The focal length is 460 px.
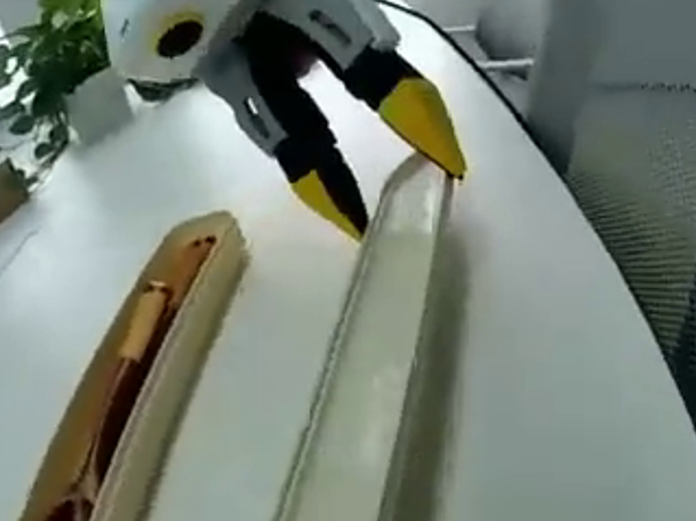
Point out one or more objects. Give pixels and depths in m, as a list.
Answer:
- white table (557, 404): 0.143 m
- brown spoon (70, 511): 0.142 m

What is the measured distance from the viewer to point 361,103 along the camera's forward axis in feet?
1.430

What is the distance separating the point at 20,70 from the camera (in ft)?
2.437

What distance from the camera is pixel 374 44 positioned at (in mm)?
186

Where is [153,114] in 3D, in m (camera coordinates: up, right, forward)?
(0.293, -0.363, 0.797)

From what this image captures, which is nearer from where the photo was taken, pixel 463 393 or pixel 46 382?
pixel 463 393

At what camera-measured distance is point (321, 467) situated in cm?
13.3

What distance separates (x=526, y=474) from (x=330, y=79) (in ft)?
1.719

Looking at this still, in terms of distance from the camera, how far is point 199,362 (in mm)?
211

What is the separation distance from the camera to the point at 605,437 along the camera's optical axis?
0.127 metres

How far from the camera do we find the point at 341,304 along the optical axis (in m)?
0.214

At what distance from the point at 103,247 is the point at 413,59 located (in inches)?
15.95

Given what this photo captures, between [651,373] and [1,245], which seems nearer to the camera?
[651,373]

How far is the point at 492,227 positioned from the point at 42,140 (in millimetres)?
865

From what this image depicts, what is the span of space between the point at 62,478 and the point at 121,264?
197mm

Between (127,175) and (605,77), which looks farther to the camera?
(127,175)

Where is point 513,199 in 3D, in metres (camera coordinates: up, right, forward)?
(0.037, 0.090, 0.243)

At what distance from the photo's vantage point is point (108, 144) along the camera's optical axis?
0.749 meters
